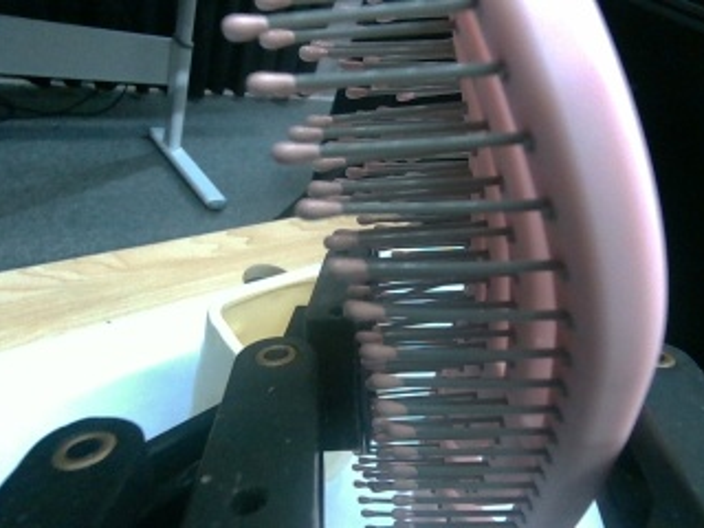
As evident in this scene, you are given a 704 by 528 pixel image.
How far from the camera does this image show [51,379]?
0.31 metres

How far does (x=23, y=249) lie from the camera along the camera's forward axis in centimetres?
123.1

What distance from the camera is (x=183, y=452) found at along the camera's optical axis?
0.07 metres

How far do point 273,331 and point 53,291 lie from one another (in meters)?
0.20

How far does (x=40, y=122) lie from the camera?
1684mm

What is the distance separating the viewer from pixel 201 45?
79.80 inches

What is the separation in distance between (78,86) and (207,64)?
506mm

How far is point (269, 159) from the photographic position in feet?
6.58

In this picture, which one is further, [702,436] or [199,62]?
[199,62]

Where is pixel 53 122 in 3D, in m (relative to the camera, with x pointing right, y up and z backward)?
(-1.011, 0.484, -1.708)

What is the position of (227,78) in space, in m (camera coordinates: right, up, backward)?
(-0.561, 0.849, -2.229)

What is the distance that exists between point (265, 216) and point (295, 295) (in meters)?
1.42

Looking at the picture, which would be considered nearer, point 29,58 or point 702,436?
point 702,436

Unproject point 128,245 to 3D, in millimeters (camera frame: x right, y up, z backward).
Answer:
(-604, 51, -1353)

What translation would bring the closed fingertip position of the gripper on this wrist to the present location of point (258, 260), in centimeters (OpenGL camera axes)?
(-11.0, 1.1, -37.1)

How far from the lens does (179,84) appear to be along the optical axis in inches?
64.06

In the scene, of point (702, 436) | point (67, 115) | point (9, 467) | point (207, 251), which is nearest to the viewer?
point (702, 436)

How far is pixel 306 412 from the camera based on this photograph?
63mm

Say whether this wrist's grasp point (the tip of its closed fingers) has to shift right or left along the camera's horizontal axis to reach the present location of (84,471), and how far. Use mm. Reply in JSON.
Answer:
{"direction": "left", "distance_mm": 49}

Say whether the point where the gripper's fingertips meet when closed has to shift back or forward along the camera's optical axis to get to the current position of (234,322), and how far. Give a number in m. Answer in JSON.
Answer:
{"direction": "forward", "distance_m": 0.151}

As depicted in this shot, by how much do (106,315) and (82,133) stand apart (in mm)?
1593

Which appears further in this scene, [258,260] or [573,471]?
[258,260]

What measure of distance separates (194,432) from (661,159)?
112.1 cm

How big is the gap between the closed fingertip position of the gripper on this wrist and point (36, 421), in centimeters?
27.4

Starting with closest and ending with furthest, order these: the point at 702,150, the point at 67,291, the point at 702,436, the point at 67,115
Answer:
the point at 702,436
the point at 67,291
the point at 702,150
the point at 67,115

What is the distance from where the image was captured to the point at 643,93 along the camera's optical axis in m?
0.95

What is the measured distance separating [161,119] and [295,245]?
168.5cm
